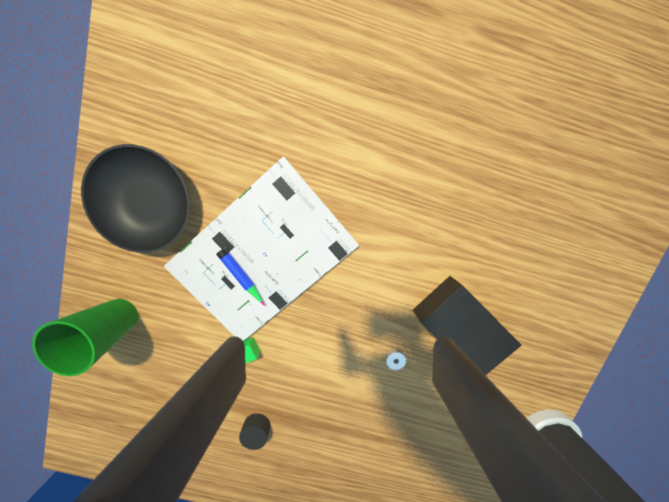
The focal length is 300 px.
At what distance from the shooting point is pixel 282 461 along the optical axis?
1.576 ft

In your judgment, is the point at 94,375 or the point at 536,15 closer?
the point at 536,15

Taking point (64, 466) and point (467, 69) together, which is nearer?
point (467, 69)

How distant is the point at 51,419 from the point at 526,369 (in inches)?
29.00

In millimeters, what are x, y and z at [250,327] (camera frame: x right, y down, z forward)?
(-119, 108, 418)

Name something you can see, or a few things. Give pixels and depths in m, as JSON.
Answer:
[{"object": "box", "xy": [466, 324], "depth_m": 0.382}, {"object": "bowl", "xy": [135, 198], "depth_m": 0.385}, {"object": "book", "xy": [265, 247], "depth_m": 0.393}, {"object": "block", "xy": [251, 350], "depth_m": 0.411}, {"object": "marker", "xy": [238, 273], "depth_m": 0.386}, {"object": "gear", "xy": [398, 362], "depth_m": 0.435}]

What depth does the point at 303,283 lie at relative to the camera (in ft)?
1.325

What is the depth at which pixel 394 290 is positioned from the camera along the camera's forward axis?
41.8cm

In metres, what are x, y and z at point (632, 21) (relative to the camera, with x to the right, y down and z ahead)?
(0.351, -0.270, 0.348)

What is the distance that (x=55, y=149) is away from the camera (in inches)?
42.76

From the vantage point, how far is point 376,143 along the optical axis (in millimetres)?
376

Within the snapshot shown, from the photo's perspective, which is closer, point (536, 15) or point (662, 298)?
point (536, 15)

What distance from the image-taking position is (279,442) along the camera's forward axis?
47.2cm

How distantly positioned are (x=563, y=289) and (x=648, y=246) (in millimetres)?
123

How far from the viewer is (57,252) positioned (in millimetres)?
1169

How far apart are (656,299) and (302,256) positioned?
1623 mm

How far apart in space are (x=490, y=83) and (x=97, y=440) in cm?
76.8

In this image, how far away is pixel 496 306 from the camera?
0.424 meters
